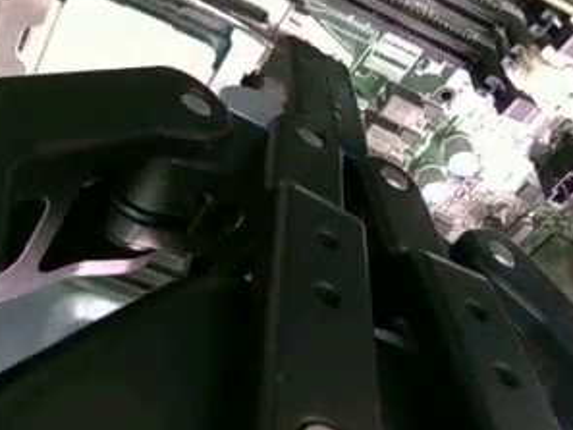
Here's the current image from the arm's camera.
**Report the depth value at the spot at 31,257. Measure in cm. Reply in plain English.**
9.9 cm, roughly.

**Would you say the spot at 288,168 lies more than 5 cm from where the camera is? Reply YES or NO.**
YES.

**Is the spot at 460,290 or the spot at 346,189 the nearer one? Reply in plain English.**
That's the spot at 460,290.

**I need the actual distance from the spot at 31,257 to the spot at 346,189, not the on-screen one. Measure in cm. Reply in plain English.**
Roughly 5.1 cm in a straight line.

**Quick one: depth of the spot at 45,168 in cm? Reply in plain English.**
Its depth is about 9.2 cm.

